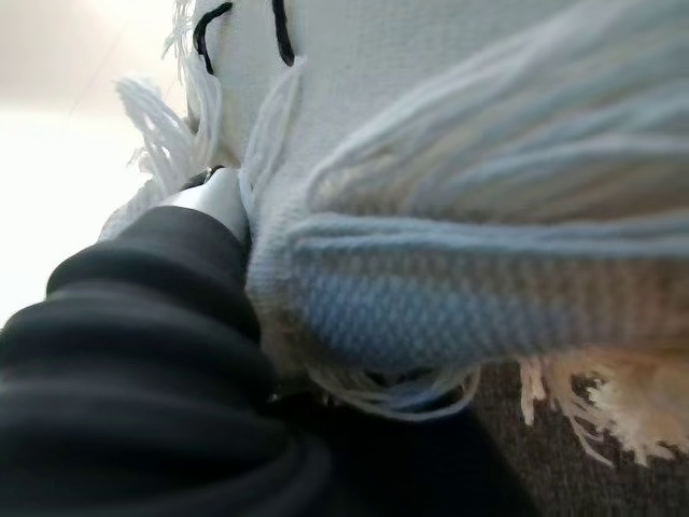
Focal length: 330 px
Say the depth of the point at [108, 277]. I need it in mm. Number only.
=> 48
